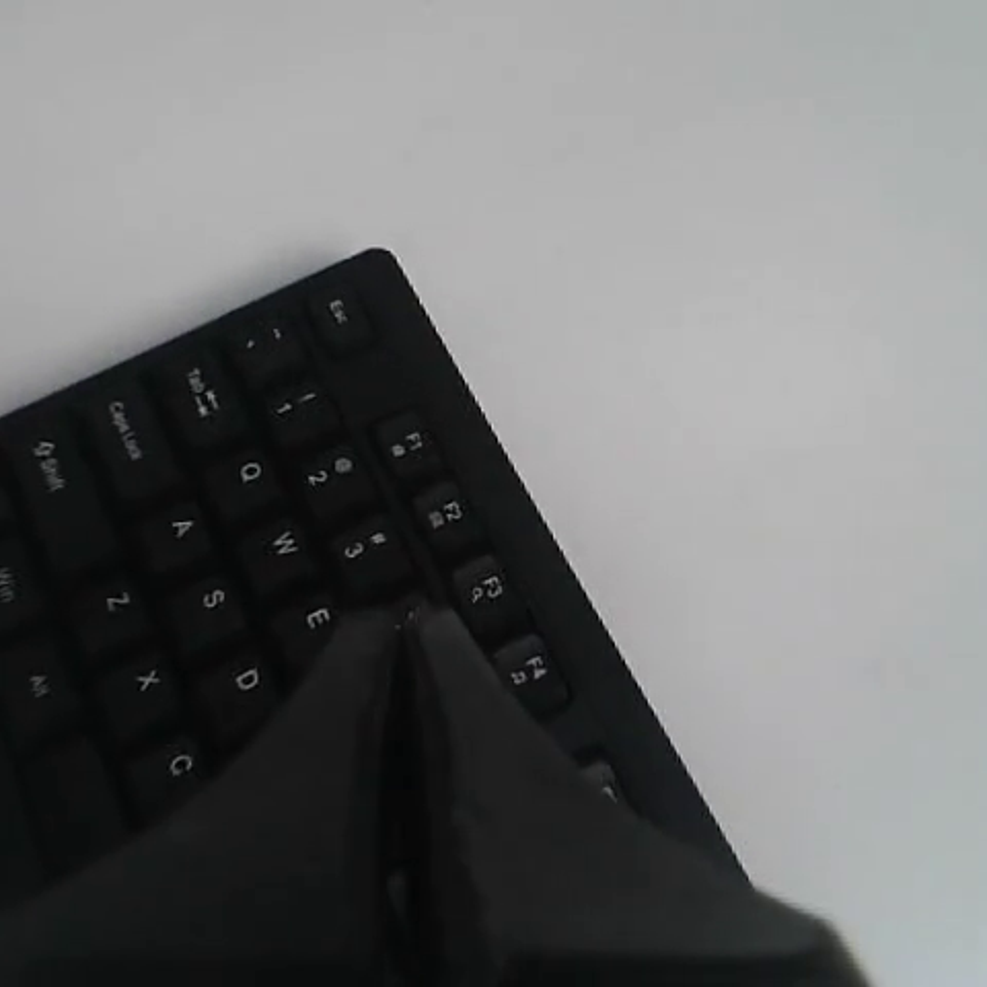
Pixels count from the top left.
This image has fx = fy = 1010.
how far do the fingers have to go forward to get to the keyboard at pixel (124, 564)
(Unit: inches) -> The axial distance from the jaws to the keyboard is 4.1 inches.
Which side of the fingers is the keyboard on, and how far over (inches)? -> The left/right gap between the gripper fingers and the keyboard measures 2.3 inches left.
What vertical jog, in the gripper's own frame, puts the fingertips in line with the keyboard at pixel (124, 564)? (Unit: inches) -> The up/down offset of the keyboard at pixel (124, 564) from the tool axis, in the end effector's frame, is 1.1 inches down.
